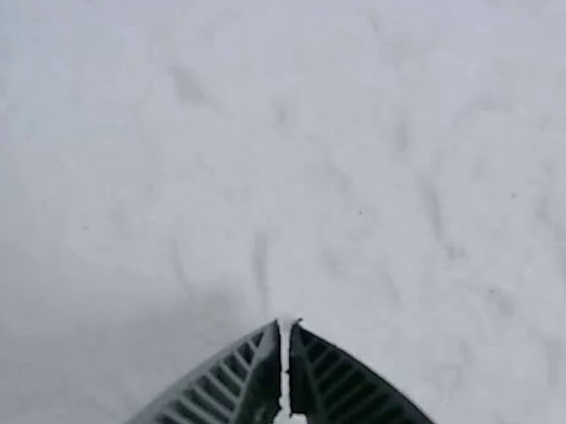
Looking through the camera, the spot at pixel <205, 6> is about 14cm away.
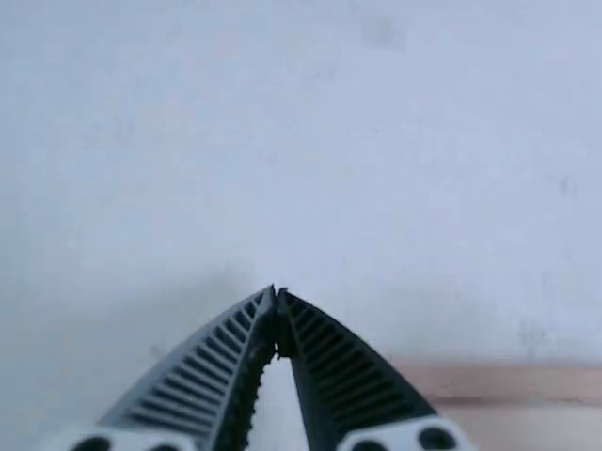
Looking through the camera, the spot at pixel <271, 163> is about 14cm away.
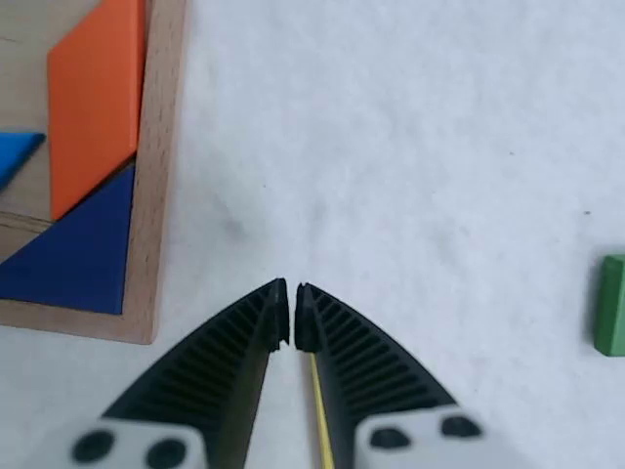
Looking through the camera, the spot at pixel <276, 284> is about 13cm away.
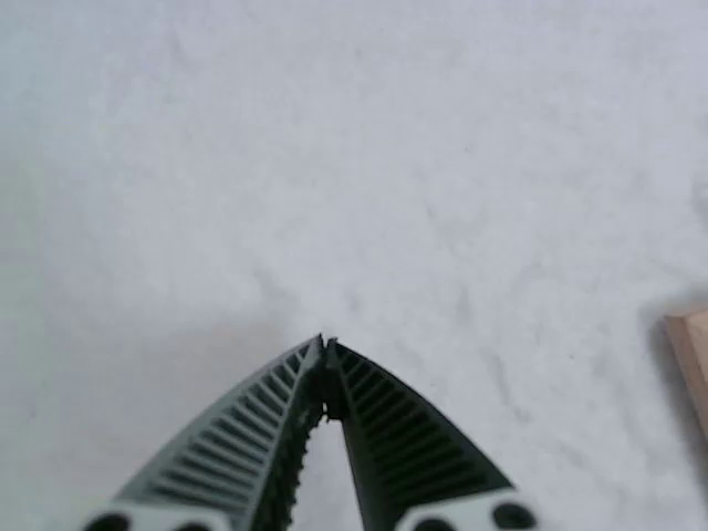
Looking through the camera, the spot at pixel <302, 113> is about 13cm away.
